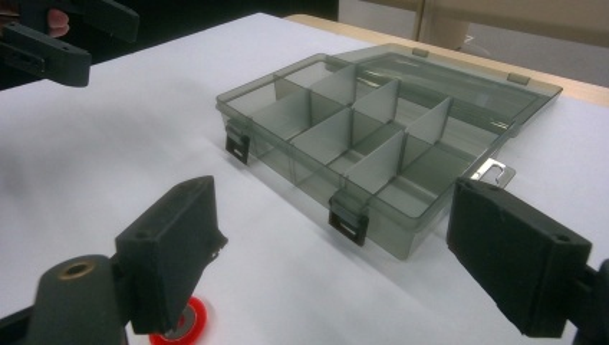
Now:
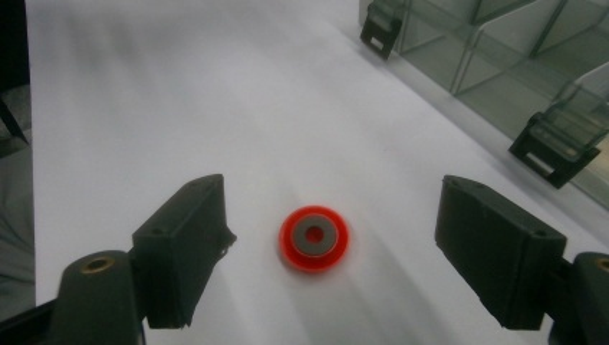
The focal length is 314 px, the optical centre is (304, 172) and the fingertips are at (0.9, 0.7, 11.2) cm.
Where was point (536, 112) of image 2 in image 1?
[331, 197]
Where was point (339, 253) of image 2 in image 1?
[197, 333]
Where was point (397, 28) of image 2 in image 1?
[246, 142]
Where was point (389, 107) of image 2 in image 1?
[249, 201]
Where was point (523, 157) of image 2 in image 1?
[338, 226]
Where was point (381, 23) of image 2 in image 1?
[235, 139]
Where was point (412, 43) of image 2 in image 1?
[265, 149]
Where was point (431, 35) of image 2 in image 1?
[268, 146]
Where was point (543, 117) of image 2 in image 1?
[334, 199]
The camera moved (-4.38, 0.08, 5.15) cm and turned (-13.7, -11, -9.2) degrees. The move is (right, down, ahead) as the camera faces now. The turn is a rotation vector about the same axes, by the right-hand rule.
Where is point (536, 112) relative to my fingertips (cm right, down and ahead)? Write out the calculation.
In image 1: (331, 197)
Lens distortion: small
Without the rotation = (331, 197) rotated by (13.7, 11, 9.2) degrees = (396, 130)
Parallax in x = 396 - 536 = -140 px
Pixels from centre = 396 - 304 = 92 px
Depth = (focal length * move right - pixels from centre * move ahead) / parallax = (314 * (-4.38) - 92 * 5.15) / (-140) = (-1375.32 - 473.8) / (-140) = -1849.12 / (-140) = 13.2 cm
Right of the camera ≈ 9.9 cm
Down from the camera ≈ -2.6 cm
From the fingertips = (right, down, depth) - fingertips = (9.9, -2.6, 13.2) - (0.9, 0.7, 11.2) = (9.0, -3.3, 2.0) cm
Between the fingers? no
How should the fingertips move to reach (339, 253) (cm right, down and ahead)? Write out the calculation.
In image 1: (197, 333)
Lens distortion: small
Without the rotation = (197, 333) rotated by (13.7, 11, 9.2) degrees = (251, 230)
Parallax in x = 251 - 339 = -88 px
Pixels from centre = 251 - 304 = -53 px
Depth = (focal length * move right - pixels from centre * move ahead) / parallax = (314 * (-4.38) - (-53) * 5.15) / (-88) = (-1375.32 - (-272.95)) / (-88) = -1102.37 / (-88) = 12.5 cm
Right of the camera = (x - centre x) * depth / focal length = (339 - 304) * 12.5 / 314 = 1.4 cm
Down from the camera = (y - centre y) * depth / focal length = (253 - 172) * 12.5 / 314 = 3.2 cm
From the fingertips = (right, down, depth) - fingertips = (1.4, 3.2, 12.5) - (0.9, 0.7, 11.2) = (0.5, 2.5, 1.3) cm
Between the fingers? no
